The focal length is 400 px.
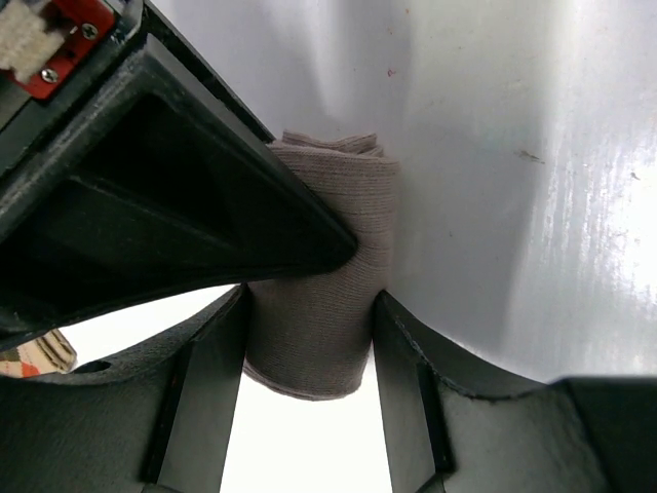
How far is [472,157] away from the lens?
0.404 ft

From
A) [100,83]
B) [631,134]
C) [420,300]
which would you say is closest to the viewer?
[100,83]

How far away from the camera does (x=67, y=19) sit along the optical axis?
2.39 inches

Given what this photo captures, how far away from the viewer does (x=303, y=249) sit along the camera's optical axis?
111 millimetres

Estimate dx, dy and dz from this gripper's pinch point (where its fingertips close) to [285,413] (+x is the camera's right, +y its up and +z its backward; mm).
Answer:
(-14, -63, -47)

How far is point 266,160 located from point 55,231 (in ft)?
0.147

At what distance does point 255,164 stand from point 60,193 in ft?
0.121

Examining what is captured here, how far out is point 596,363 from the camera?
12.3 centimetres

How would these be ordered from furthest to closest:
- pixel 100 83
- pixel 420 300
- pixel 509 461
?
pixel 420 300 > pixel 100 83 > pixel 509 461

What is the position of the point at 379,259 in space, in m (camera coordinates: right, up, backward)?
(0.016, -0.003, -0.127)

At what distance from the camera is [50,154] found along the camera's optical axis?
66 millimetres

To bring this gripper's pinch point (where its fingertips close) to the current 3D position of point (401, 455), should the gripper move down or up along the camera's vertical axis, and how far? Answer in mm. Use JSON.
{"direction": "down", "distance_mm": 29}

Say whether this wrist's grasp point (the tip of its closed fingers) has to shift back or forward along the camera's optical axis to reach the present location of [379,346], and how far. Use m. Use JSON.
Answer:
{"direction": "back", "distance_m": 0.019}

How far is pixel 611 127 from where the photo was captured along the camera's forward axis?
0.344 feet

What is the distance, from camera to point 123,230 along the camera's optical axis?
0.085m

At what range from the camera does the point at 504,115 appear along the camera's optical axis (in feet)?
0.380

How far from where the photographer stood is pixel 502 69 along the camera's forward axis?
113mm

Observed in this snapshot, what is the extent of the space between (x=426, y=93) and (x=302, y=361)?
3.66 inches

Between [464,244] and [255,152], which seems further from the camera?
[464,244]

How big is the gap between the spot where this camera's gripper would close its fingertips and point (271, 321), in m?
0.023

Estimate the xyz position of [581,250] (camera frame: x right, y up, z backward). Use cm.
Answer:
(7.4, 0.0, -11.6)

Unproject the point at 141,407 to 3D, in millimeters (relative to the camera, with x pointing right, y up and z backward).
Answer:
(-30, -25, -64)

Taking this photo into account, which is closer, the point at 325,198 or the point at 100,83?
the point at 100,83

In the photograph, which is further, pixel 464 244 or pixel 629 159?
pixel 464 244

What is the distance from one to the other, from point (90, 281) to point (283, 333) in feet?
0.191

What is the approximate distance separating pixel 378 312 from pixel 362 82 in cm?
7.6

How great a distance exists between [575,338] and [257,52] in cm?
14.6
